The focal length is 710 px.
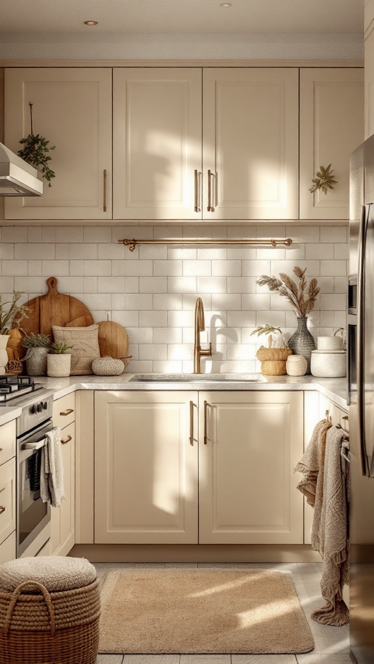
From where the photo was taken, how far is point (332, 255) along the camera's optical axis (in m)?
4.22

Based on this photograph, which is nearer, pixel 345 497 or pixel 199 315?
pixel 345 497

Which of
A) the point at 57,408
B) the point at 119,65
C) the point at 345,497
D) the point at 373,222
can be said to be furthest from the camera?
the point at 119,65

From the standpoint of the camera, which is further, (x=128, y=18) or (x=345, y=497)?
(x=128, y=18)

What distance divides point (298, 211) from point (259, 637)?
7.17 ft

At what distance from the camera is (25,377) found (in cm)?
334

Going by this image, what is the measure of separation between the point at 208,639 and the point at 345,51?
3104 mm

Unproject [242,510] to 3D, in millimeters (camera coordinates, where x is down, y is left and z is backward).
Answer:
(923, -286, -3652)

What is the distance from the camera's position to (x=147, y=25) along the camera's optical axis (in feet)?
12.5

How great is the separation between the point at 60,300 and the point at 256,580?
194 cm

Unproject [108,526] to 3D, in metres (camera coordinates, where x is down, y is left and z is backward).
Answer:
(1.01, 0.41, -3.66)

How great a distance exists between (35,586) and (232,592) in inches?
50.3

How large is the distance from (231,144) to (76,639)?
2.63 metres

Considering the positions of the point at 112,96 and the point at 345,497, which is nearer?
the point at 345,497

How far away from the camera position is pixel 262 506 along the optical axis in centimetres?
365

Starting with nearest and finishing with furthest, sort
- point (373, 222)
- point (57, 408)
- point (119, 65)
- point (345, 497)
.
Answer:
point (373, 222), point (345, 497), point (57, 408), point (119, 65)

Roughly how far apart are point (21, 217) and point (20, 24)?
1024 mm

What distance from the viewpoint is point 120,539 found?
3658 mm

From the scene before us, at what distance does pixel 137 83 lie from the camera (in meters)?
3.86

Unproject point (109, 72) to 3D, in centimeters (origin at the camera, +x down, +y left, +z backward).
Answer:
(-142, 42, -385)

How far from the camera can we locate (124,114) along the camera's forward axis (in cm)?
386

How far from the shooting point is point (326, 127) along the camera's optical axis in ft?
12.7

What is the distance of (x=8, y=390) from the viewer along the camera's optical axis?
2.91m
